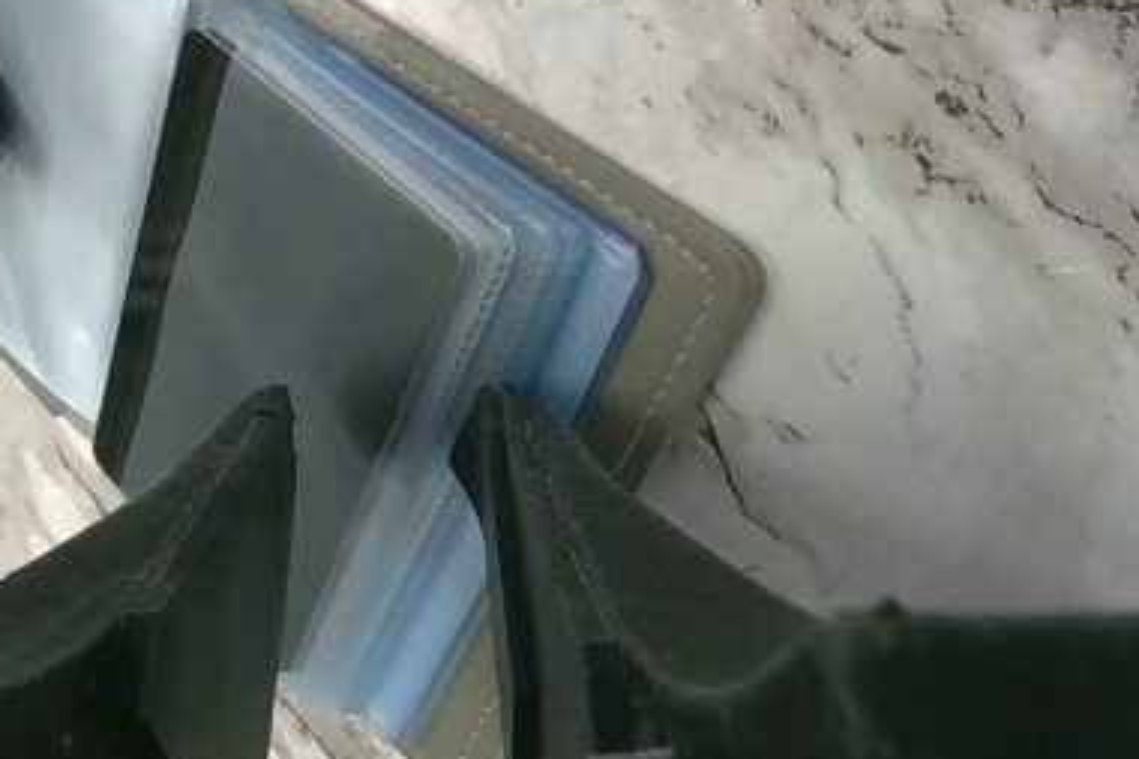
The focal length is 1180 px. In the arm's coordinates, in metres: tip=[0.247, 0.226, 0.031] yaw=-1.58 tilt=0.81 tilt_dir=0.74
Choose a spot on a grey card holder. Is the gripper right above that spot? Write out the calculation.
Grey card holder: at (693, 310)
Spot straight below the gripper: (414, 403)
Error right in the picture: about 0.032 m
Error up in the picture: about 0.015 m
Picture right, in the arm's axes = (cos(yaw), sin(yaw)) = (cos(-1.58), sin(-1.58)) = (-0.009, -1.000)
Picture up, in the arm's axes = (-sin(yaw), cos(yaw)) = (1.000, -0.009)
Move = error right * picture right + error up * picture up = 0.032 * (-0.009, -1.000) + 0.015 * (1.000, -0.009) = (0.015, -0.032) m
Goal = tip + move = (0.247, 0.226) + (0.015, -0.032) = (0.262, 0.194) m
Length of the move = sqrt(0.015^2 + (-0.032)^2) = 0.035 m
Lined up (within 0.02 m)? 0.035 >= 0.02, so no
